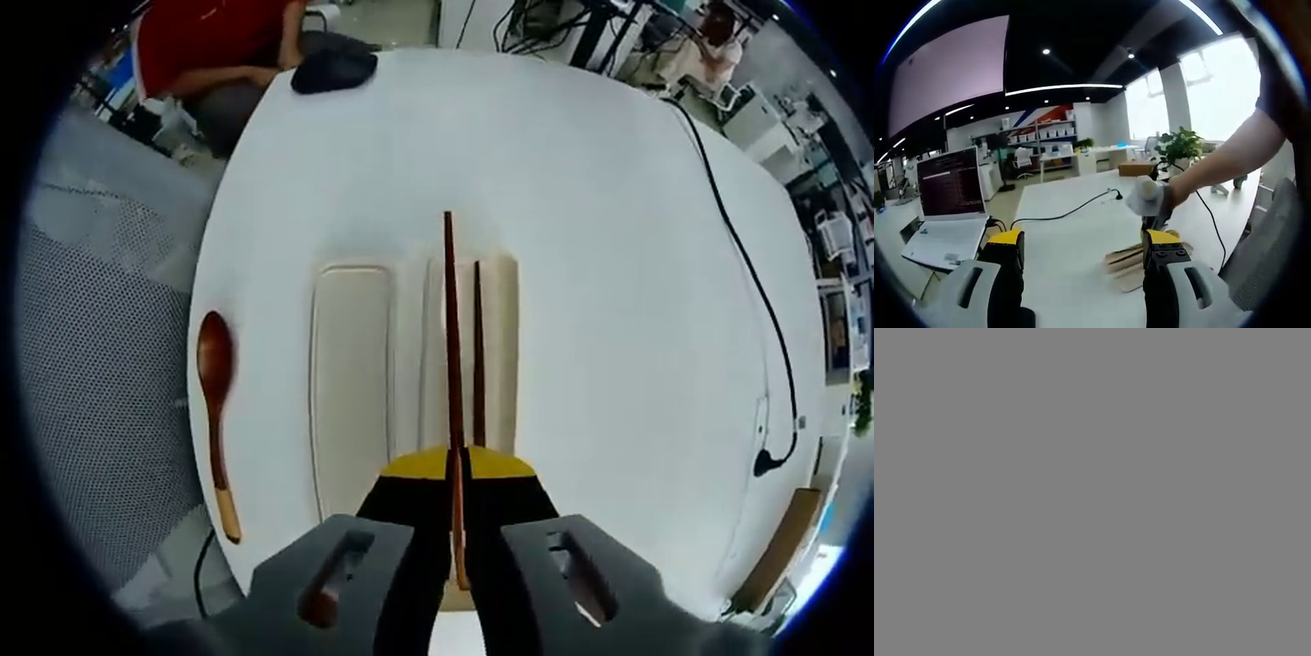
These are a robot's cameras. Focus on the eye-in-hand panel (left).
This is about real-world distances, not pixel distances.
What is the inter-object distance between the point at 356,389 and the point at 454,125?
8.75 inches

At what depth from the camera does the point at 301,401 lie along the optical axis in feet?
0.532

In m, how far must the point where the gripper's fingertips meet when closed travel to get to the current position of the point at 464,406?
0.037

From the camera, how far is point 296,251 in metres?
0.180

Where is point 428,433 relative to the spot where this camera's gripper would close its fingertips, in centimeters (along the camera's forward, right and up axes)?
(3.6, -2.5, -1.3)

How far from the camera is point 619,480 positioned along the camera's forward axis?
0.163 metres

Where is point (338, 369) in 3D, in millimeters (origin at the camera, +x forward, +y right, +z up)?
(167, -69, -31)

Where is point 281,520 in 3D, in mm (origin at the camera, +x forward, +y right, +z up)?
(143, -123, -145)

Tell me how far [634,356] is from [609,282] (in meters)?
0.059

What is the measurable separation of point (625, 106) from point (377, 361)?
405 mm

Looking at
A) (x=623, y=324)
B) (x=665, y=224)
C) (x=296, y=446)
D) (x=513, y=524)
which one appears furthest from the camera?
(x=665, y=224)

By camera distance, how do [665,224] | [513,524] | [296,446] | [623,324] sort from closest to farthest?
[513,524] → [296,446] → [623,324] → [665,224]

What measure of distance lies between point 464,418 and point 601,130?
300 millimetres

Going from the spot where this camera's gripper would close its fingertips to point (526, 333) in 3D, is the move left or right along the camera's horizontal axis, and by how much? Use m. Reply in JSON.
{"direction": "right", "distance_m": 0.036}

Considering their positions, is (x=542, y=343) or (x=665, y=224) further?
(x=665, y=224)

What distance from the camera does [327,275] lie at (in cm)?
17.8

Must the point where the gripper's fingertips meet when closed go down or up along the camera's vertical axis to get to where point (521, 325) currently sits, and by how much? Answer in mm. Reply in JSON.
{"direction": "up", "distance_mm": 51}

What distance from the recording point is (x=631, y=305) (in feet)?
0.617

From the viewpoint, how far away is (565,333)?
181 millimetres

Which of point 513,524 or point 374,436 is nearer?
point 513,524

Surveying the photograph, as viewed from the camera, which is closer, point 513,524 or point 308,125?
point 513,524

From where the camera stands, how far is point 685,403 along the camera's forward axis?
17.7cm

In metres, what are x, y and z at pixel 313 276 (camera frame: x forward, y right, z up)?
(0.177, -0.093, 0.029)

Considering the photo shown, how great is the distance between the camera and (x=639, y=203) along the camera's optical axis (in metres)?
0.208

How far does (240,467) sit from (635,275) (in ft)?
1.094

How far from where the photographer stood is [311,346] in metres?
0.169

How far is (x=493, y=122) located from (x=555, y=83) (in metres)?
0.127
